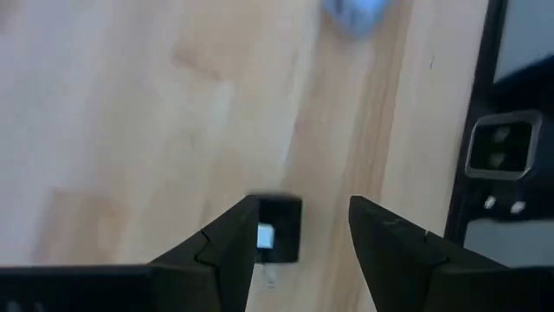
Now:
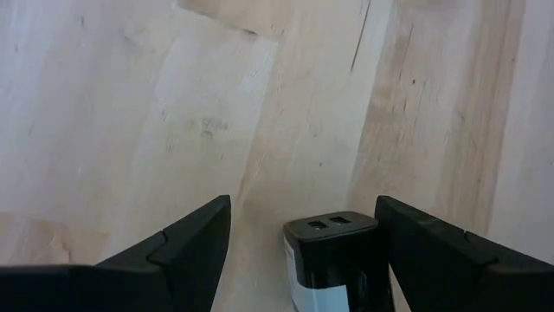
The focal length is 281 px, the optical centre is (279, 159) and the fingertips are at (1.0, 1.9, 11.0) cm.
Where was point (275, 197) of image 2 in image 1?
[234, 178]
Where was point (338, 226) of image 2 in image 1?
[273, 198]
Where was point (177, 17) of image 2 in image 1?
[172, 71]
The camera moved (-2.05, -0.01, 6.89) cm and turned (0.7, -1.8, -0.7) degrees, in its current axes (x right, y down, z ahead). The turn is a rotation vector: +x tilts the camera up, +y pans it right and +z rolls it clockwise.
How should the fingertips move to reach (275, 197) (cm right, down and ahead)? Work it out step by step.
Match in image 1: (234, 178)
Lens distortion: small
Without the rotation = (234, 178) rotated by (-0.7, 1.8, 0.7) degrees = (243, 181)
Disparity in x = 243 - 275 = -32 px
Pixels from centre = 243 - 279 = -36 px
Depth = (focal length * move right - pixels from centre * move ahead) / disparity = (281 * (-2.05) - (-36) * 6.89) / (-32) = (-576.05 - (-248.04)) / (-32) = -328.01 / (-32) = 10.3 cm
Right of the camera = (x - centre x) * depth / focal length = (275 - 279) * 10.3 / 281 = -0.1 cm
Down from the camera = (y - centre y) * depth / focal length = (197 - 159) * 10.3 / 281 = 1.4 cm
From the fingertips = (right, down, depth) - fingertips = (-0.1, 1.4, 10.3) - (1.0, 1.9, 11.0) = (-1.1, -0.5, -0.7) cm
Between the fingers? yes
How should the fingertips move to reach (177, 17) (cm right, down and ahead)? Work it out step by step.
Match in image 1: (172, 71)
Lens distortion: small
Without the rotation = (172, 71) rotated by (-0.7, 1.8, 0.7) degrees = (183, 74)
Disparity in y = 74 - 17 = 57 px
Pixels from centre = 74 - 159 = -85 px
Depth = (focal length * move down - pixels from centre * move ahead) / disparity = (281 * (-0.01) - (-85) * 6.89) / 57 = (-2.81 - (-585.65)) / 57 = 582.84 / 57 = 10.2 cm
Right of the camera = (x - centre x) * depth / focal length = (177 - 279) * 10.2 / 281 = -3.7 cm
Down from the camera = (y - centre y) * depth / focal length = (17 - 159) * 10.2 / 281 = -5.2 cm
From the fingertips = (right, down, depth) - fingertips = (-3.7, -5.2, 10.2) - (1.0, 1.9, 11.0) = (-4.7, -7.1, -0.8) cm
Between the fingers? no
